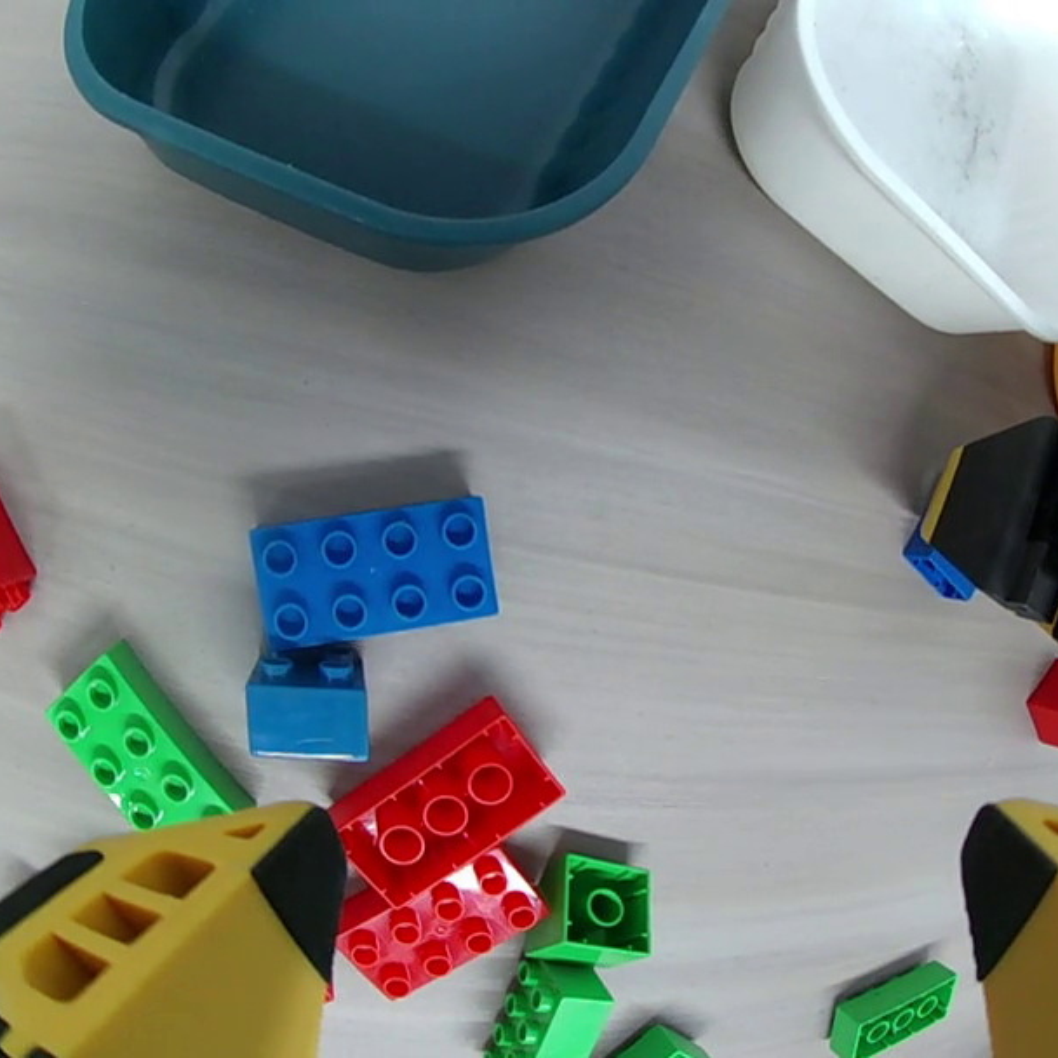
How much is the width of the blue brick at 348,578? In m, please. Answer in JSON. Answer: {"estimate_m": 0.031}
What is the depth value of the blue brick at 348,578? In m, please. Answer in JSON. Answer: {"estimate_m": 0.176}
